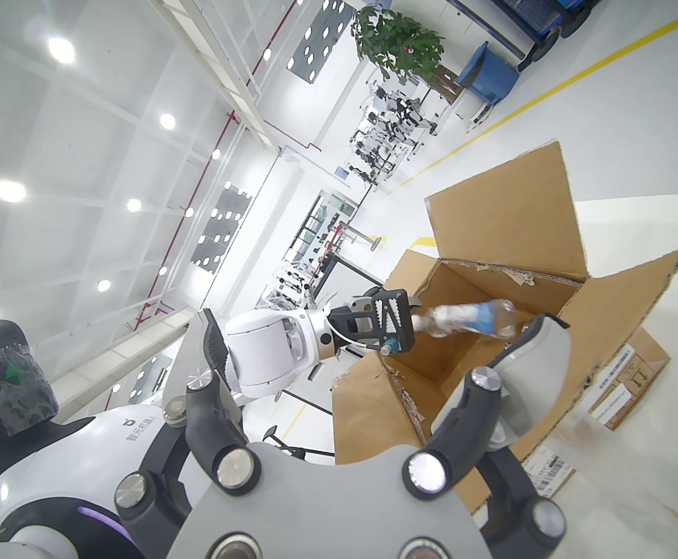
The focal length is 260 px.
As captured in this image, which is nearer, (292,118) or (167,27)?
(167,27)

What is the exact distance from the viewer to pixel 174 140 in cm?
387.5

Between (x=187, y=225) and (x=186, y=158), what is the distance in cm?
140.6

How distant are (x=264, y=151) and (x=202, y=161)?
3.993 ft

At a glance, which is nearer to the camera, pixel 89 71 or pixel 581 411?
pixel 581 411

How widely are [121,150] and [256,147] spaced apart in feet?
8.208

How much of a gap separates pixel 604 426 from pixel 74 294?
5205mm

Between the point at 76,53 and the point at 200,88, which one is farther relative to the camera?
the point at 200,88

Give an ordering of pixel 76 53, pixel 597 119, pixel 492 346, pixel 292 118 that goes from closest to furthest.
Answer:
pixel 492 346, pixel 597 119, pixel 76 53, pixel 292 118

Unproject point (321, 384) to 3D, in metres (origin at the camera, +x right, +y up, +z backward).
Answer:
(-0.044, -0.485, -1.218)

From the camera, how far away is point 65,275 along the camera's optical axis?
3299 millimetres

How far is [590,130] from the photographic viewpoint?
4.289 ft

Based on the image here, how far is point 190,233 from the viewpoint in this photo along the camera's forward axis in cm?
520.6

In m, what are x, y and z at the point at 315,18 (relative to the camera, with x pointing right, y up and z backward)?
(-0.269, 4.827, -4.285)

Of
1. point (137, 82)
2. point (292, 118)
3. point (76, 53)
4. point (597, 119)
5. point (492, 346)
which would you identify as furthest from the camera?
point (292, 118)

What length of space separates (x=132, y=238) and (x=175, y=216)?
0.923 meters

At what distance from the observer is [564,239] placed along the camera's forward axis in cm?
23.1

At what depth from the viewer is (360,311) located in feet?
1.204

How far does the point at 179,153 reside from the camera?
13.630 ft

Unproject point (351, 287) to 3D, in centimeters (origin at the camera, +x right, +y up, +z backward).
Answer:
(8.8, -2.9, -112.4)

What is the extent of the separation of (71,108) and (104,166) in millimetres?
776

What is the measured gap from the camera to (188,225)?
5189 millimetres

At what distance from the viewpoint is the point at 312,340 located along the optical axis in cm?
33.1
